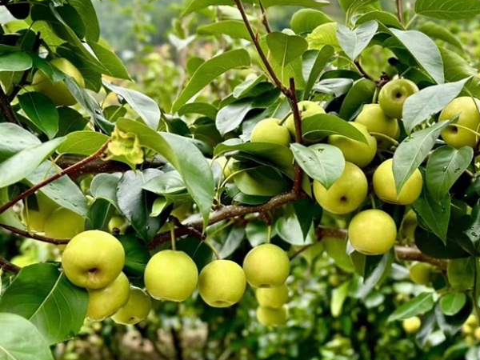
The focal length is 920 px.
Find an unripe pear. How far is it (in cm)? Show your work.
Position in the image: (93, 259)
Opposite edges: (63, 270), (124, 250)
Size in the image = √((124 − 63)² + (270 − 250)²) = 64 px
Real size ≈ 6.7 cm
Depth = focal length × real size ÷ size in the image = 920 × 6.7 ÷ 64 = 96.3 cm
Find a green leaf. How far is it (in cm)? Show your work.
Position in the image: (178, 161)
Opposite edges: (121, 118), (212, 194)
Size in the image = √((212 − 121)² + (194 − 118)²) = 119 px
Real size ≈ 11.2 cm
Depth = focal length × real size ÷ size in the image = 920 × 11.2 ÷ 119 = 86.6 cm
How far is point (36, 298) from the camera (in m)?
0.955
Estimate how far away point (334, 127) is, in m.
1.008
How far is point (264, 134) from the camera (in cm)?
105.4
